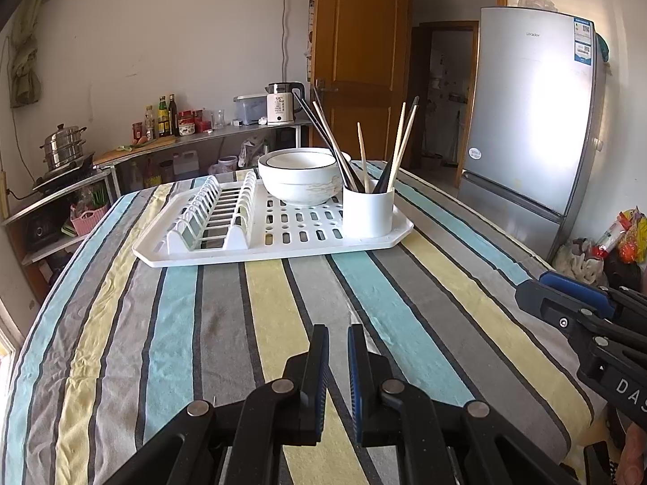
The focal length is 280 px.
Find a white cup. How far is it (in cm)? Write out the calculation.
Position in the image: (367, 215)
Edges: (343, 213), (392, 215)
Size in the image = √((392 − 343)² + (215 − 213)²) = 49 px
Actual size ≈ 6.4 cm
Distance = focal length × actual size / size in the image = 280 × 6.4 / 49 = 36.6 cm
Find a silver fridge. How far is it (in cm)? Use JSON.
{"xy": [539, 74], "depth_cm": 60.1}
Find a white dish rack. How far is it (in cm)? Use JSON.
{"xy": [210, 223], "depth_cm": 39.2}
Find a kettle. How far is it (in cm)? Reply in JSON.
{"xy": [280, 100], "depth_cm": 123.1}
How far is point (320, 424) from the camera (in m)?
0.070
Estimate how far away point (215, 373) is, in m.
0.190
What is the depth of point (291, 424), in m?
0.068
